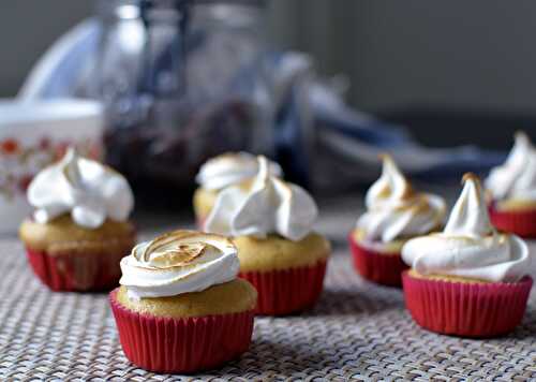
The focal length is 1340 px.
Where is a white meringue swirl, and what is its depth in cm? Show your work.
Position in the image: (470, 244)
Edges: (407, 241), (527, 250)
Size in pixels = √((527 - 407)² + (250 - 241)²) = 120 px
Actual size ≈ 6.2 cm
Depth = focal length × actual size / size in pixels = 1340 × 6.2 / 120 = 69.2 cm
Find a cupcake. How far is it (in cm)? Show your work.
Position in the image: (466, 273)
Edges: (466, 335), (471, 174)
Size in pixels = √((471 - 466)² + (335 - 174)²) = 161 px
Actual size ≈ 8.2 cm
Depth = focal length × actual size / size in pixels = 1340 × 8.2 / 161 = 68.2 cm
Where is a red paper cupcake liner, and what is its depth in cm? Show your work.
Position in the image: (181, 339)
Edges: (119, 337), (250, 341)
Size in pixels = √((250 - 119)² + (341 - 337)²) = 131 px
Actual size ≈ 6.2 cm
Depth = focal length × actual size / size in pixels = 1340 × 6.2 / 131 = 63.4 cm
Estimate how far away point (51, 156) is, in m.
0.898
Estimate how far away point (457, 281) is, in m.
0.683
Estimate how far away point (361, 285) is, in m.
0.784
